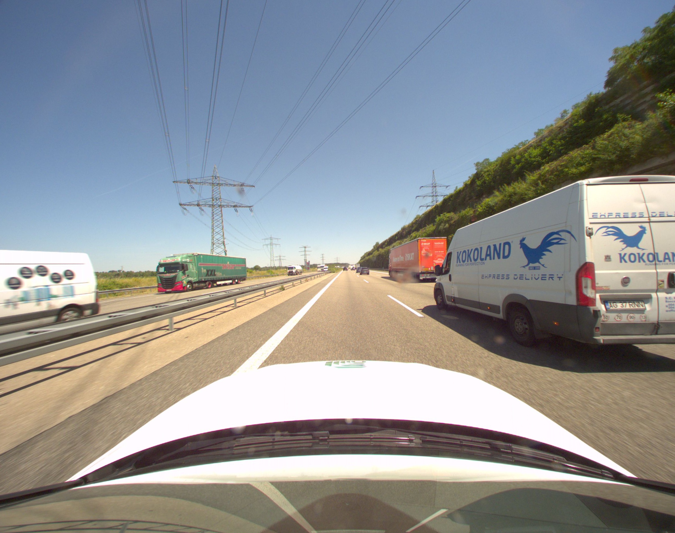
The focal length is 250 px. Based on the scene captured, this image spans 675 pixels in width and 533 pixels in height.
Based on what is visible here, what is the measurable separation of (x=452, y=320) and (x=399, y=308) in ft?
8.10

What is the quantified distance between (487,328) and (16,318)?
1190 centimetres

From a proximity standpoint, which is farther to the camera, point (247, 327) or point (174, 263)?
point (174, 263)

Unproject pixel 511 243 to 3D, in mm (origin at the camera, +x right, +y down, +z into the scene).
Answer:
(3351, -423, 5009)

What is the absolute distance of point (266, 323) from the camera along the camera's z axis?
279 inches

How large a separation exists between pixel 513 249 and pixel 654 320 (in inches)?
95.0

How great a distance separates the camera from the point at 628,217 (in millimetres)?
2961

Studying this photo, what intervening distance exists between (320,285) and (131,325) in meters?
16.8

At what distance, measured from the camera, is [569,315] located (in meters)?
3.96

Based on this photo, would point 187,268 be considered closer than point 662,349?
No

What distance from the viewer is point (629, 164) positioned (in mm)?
3064

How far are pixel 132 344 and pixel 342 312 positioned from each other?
17.9 feet

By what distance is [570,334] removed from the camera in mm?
3719

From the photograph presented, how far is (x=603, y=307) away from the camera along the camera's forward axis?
3194 mm

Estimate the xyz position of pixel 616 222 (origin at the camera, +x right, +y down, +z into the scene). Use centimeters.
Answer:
(334, -51, 308)

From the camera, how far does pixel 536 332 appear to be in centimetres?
457

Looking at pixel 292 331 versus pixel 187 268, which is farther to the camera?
pixel 187 268

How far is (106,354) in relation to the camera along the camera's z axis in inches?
193

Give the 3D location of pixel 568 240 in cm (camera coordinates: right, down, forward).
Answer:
(333, -36, 372)

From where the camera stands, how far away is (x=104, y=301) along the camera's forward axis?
8979 mm

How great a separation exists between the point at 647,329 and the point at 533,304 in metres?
1.66

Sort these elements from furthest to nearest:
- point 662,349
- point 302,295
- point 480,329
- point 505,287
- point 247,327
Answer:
1. point 302,295
2. point 247,327
3. point 480,329
4. point 505,287
5. point 662,349

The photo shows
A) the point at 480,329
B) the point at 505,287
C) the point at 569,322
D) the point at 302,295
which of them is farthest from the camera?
the point at 302,295
